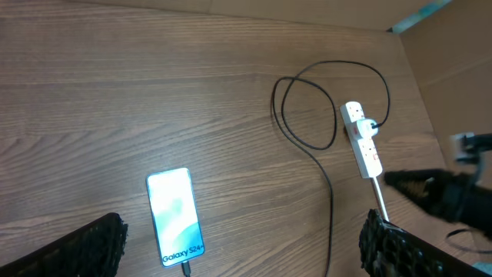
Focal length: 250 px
Query: Seen from the wrist camera, is moving the phone at pixel [174, 216] toward the socket at pixel [367, 160] a move to the right or to the left?
Result: Right.
Query: Is the phone at pixel [174, 216] narrow enough for the robot's fingers, which open to 100 mm? Answer yes or no.
Result: Yes.
Query: When the phone at pixel [174, 216] is the comparison point, does the socket at pixel [367, 160] sit closer to the camera or farther from it?
Result: Farther.
Query: Starting at the socket at pixel [367, 160] in the picture, would you move down or up to reach the phone at pixel [174, 216]?
Result: Down.
